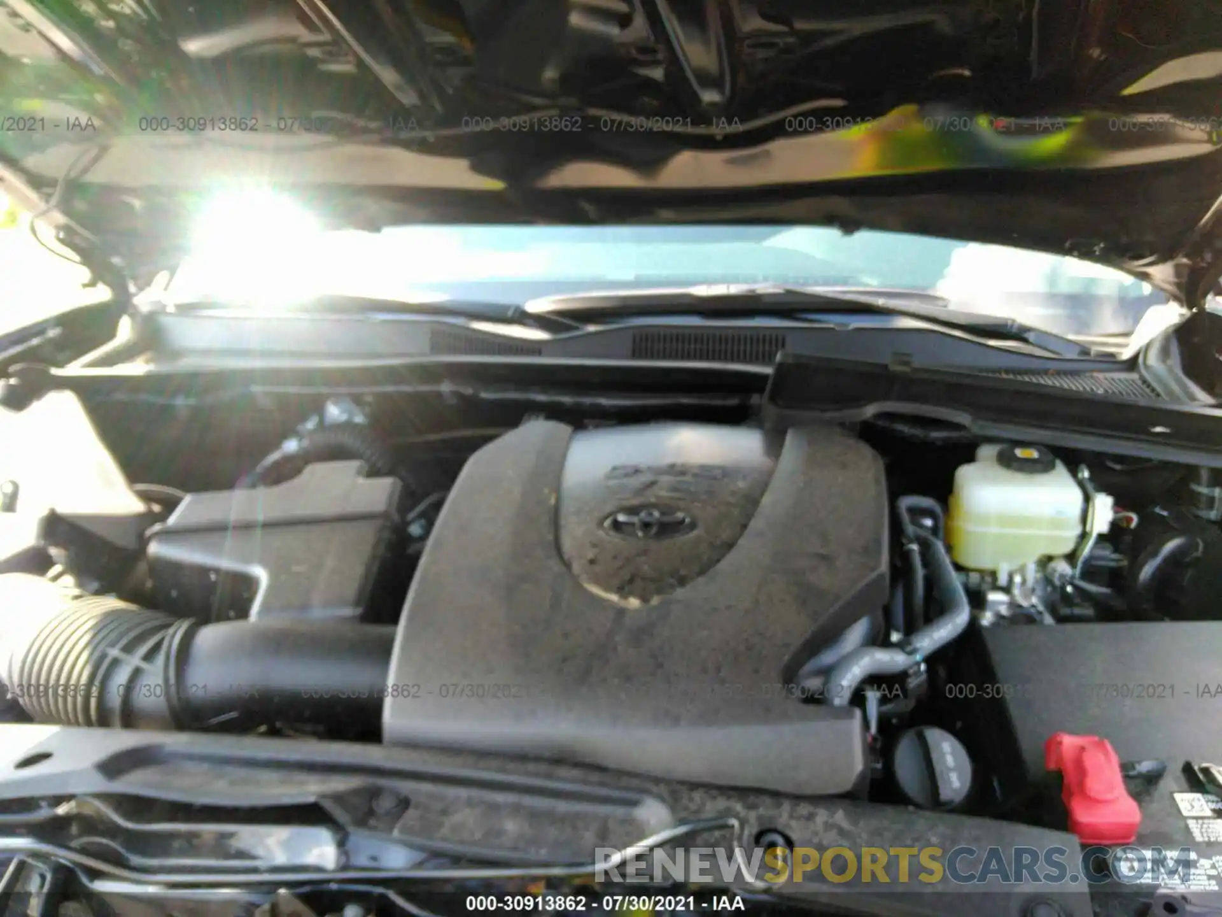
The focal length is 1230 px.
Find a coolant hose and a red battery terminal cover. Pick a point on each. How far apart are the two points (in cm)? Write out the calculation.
Coolant hose: pixel (916, 641), depth ≈ 114.1 cm
Red battery terminal cover: pixel (1093, 789), depth ≈ 100.7 cm
Gap in the image plane ≈ 15.1 cm
Depth gap = 114.1 - 100.7 = 13.4 cm
Distance = √(gap in the image plane² + depth gap²) = √(15.1² + 13.4²) = 20.2 cm
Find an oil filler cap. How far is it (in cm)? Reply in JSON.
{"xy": [932, 768], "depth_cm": 107.7}
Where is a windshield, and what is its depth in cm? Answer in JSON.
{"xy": [659, 263], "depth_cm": 172.1}
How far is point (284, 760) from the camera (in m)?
1.046
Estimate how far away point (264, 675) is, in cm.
113.7
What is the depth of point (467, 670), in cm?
105.9
